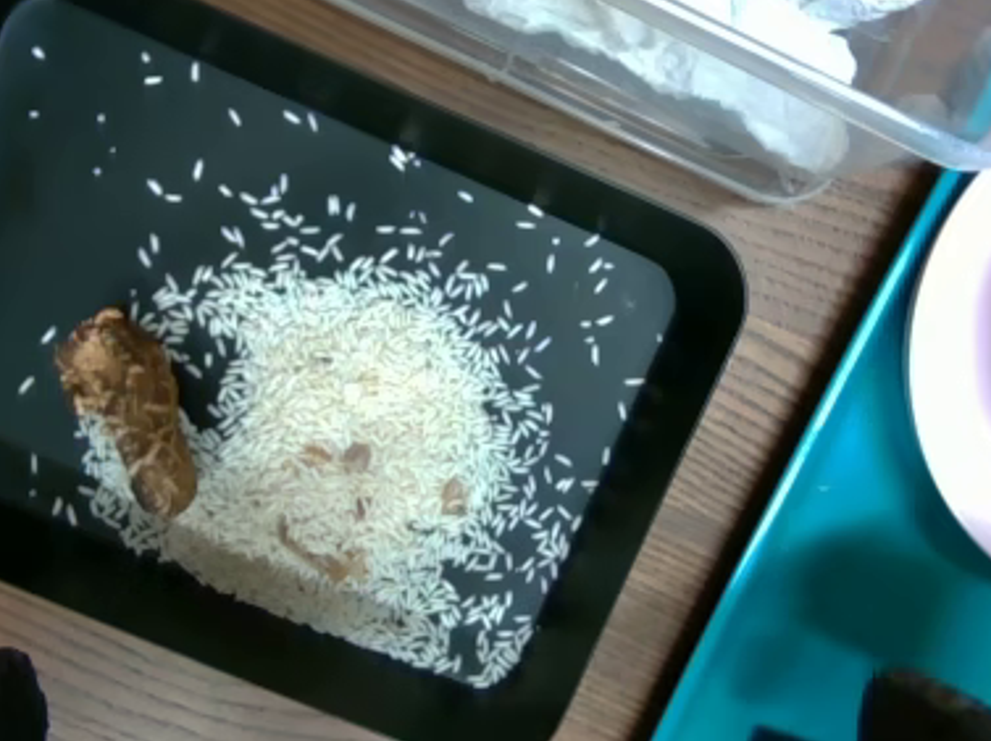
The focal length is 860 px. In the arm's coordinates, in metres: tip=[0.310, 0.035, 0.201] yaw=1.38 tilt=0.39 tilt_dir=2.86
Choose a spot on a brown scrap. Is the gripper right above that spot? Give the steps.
Brown scrap: pixel (111, 356)
Where the gripper would land: (428, 453)
Error right in the image ≈ -0.101 m
Error up in the image ≈ 0.033 m
Image right, in the arm's axes = (cos(yaw), sin(yaw)) = (cos(1.38), sin(1.38)) = (0.190, 0.982)
Image up, in the arm's axes = (-sin(yaw), cos(yaw)) = (-0.982, 0.190)
Move = error right * image right + error up * image up = -0.101 * (0.190, 0.982) + 0.033 * (-0.982, 0.190) = (-0.052, -0.093) m
Target = tip + move = (0.310, 0.035) + (-0.052, -0.093) = (0.258, -0.058) m
Length of the move = sqrt((-0.052)^2 + (-0.093)^2) = 0.107 m
Lined up (within 0.02 m)? 0.107 >= 0.02, so no
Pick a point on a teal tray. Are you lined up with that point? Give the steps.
Teal tray: pixel (868, 592)
Where the gripper would land: (428, 453)
Error right in the image ≈ 0.160 m
Error up in the image ≈ -0.050 m
Image right, in the arm's axes = (cos(yaw), sin(yaw)) = (cos(1.38), sin(1.38)) = (0.190, 0.982)
Image up, in the arm's axes = (-sin(yaw), cos(yaw)) = (-0.982, 0.190)
Move = error right * image right + error up * image up = 0.160 * (0.190, 0.982) + (-0.050) * (-0.982, 0.190) = (0.080, 0.148) m
Target = tip + move = (0.310, 0.035) + (0.080, 0.148) = (0.390, 0.183) m
Length of the move = sqrt(0.080^2 + 0.148^2) = 0.168 m
Lined up (within 0.02 m)? 0.168 >= 0.02, so no
